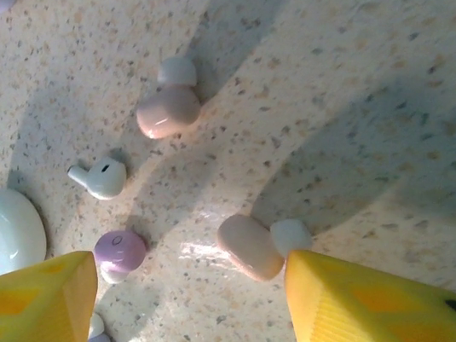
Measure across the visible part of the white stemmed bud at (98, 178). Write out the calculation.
Physical size ≈ 1.5 cm
Endpoints: (94, 163), (105, 199)
Size in pixels = √((105 - 94)² + (199 - 163)²) = 38 px
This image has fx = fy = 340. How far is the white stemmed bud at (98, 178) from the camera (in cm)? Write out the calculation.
Distance from the camera = focal length × physical size / size in pixels = 340 × 1.5 / 38 = 13.4 cm
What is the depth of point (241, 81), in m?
0.100
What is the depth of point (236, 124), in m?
0.104
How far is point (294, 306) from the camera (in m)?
0.087
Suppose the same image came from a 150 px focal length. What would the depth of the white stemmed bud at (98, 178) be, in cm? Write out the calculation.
Distance from the camera = focal length × physical size / size in pixels = 150 × 1.5 / 38 = 5.9 cm
